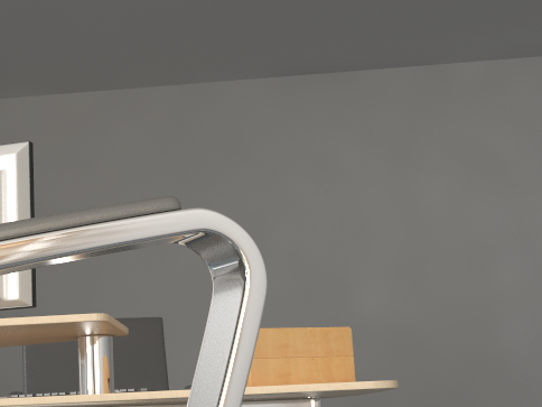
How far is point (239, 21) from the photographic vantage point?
19.3ft

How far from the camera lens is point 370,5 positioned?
19.1 feet

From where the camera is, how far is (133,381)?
327cm

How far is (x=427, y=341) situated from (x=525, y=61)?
1988 millimetres

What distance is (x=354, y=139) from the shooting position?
677 cm

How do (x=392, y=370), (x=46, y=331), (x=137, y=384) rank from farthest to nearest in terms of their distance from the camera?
(x=392, y=370) → (x=137, y=384) → (x=46, y=331)

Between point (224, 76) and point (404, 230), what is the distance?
1.58 m

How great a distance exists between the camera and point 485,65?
688cm

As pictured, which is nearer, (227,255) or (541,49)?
(227,255)

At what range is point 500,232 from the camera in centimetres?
663

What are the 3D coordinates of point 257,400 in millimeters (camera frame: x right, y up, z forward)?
(-31, -440, 2208)

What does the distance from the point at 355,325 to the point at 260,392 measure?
4653mm

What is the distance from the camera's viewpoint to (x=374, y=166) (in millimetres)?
6724

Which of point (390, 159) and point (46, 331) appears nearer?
point (46, 331)

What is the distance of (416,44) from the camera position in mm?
6482

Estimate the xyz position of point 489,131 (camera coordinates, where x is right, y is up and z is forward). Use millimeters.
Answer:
(1427, 466, 6774)

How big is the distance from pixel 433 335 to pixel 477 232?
73 cm

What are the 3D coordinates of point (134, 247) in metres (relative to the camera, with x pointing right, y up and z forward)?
(-0.08, -0.03, 0.57)

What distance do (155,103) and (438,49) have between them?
1.90 meters

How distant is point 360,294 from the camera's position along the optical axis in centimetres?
653

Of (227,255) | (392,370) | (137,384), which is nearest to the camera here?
(227,255)

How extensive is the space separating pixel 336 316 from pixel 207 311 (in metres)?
0.84
